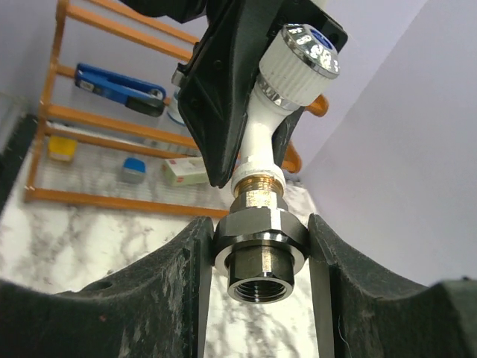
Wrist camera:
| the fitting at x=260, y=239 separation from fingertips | 29 millimetres. |
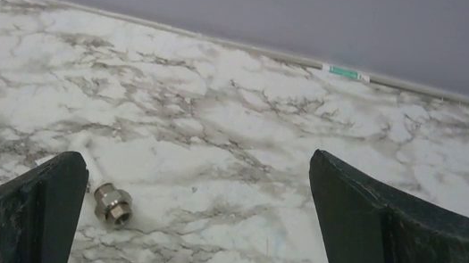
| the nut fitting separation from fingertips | 304 millimetres. |
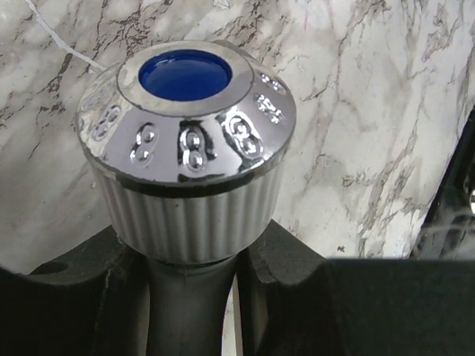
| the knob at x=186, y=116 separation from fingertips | 95 millimetres. |
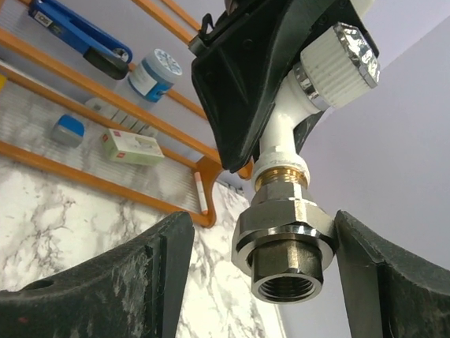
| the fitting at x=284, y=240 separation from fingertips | 29 millimetres. |
